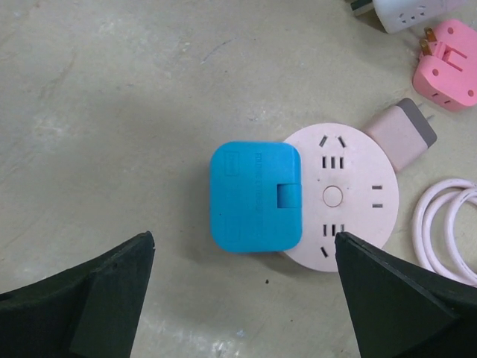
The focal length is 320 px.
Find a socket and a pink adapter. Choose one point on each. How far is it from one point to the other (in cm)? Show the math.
Socket: at (349, 178), depth ≈ 21.9 cm
Pink adapter: at (457, 57), depth ≈ 25.9 cm
Gap across the image ≈ 14.1 cm
Depth gap = 25.9 − 21.9 = 4.0 cm
Distance = √(gap across the image² + depth gap²) = √(14.1² + 4.0²) = 14.7 cm
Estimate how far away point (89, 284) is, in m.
0.088
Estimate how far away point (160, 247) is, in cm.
21.9
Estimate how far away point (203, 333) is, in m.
0.221
